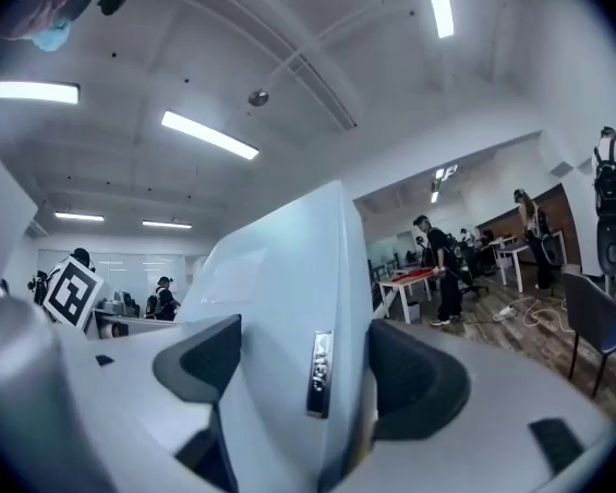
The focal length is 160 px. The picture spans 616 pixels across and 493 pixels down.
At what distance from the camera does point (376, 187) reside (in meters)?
2.278

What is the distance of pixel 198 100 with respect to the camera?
158.6 centimetres

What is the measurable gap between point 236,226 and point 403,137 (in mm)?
4549

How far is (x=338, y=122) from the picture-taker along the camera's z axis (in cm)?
235.2

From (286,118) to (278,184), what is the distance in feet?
4.820

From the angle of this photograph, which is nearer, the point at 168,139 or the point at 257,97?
the point at 257,97

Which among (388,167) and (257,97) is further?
(388,167)

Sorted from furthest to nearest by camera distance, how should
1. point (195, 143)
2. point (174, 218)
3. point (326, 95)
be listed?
point (174, 218) → point (195, 143) → point (326, 95)

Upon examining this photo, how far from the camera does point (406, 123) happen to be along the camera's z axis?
1956 millimetres

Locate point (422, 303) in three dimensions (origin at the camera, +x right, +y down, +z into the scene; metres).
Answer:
(2.531, 1.295, 3.141)

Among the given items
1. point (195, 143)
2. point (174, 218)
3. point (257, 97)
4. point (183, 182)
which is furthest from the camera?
point (174, 218)

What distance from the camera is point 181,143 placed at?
220.4cm

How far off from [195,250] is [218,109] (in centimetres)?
439.2

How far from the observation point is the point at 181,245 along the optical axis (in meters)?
4.477

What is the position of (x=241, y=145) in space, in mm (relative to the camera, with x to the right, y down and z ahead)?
(-843, -1268, 1776)

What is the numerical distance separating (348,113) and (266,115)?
4.385 feet

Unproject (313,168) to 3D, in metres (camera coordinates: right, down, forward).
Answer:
(0.108, -1.513, 2.983)

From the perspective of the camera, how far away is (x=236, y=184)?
3956mm

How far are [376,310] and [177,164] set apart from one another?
5.291m

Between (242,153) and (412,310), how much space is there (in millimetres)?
3647

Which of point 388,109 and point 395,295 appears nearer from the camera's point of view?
point 388,109

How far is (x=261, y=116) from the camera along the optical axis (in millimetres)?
2164

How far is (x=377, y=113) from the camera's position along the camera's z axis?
2204 mm
